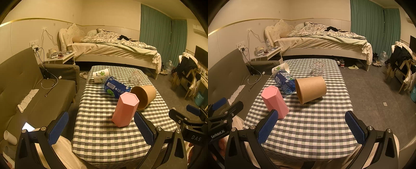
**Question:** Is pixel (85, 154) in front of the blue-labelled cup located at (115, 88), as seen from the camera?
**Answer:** Yep

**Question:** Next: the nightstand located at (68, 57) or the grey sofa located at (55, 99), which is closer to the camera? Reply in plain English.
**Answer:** The grey sofa is nearer.

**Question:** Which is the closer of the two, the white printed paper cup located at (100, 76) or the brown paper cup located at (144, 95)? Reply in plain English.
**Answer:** It looks like the brown paper cup is nearer.

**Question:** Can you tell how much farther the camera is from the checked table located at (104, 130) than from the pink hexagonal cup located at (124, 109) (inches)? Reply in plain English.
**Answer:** 1.1 inches.

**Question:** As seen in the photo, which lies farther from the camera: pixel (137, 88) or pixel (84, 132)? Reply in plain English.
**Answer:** Looks like pixel (137, 88).

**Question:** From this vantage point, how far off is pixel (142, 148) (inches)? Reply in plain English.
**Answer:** 6.3 inches or so.

